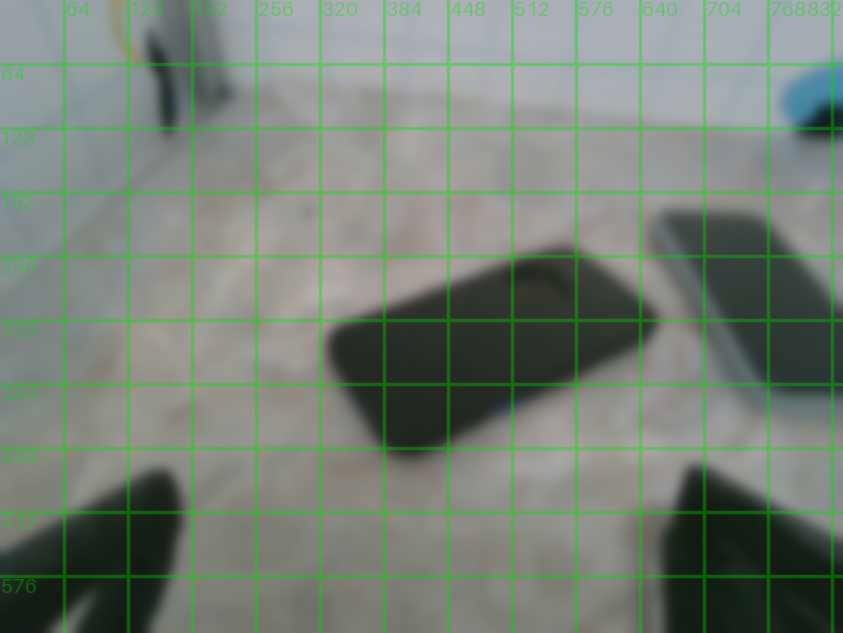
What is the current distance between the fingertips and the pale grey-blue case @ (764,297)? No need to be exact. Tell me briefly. The gap between the jaw tips and the pale grey-blue case @ (764,297) is about 250 mm.
